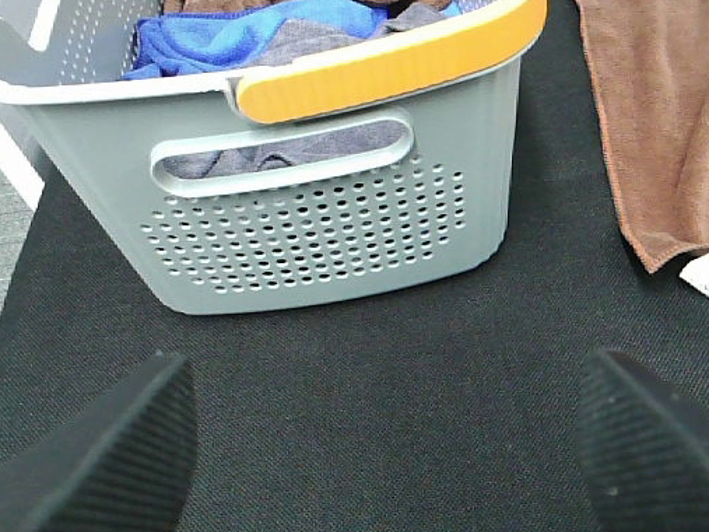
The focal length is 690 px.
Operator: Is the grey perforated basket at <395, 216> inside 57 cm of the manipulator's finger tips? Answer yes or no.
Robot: yes
